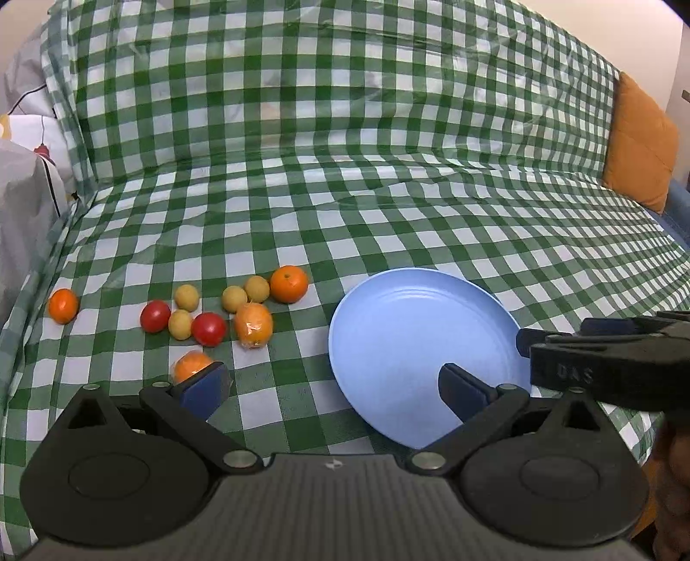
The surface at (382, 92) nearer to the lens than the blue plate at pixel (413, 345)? No.
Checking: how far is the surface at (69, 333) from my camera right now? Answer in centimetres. It's 24.8 centimetres away.
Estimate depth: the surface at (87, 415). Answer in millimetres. 67 millimetres from the camera.
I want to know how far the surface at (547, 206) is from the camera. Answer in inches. Approximately 21.7 inches.
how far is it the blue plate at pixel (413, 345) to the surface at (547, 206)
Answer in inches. I get 19.8 inches.
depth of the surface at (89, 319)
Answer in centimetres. Depth: 26.5 centimetres.
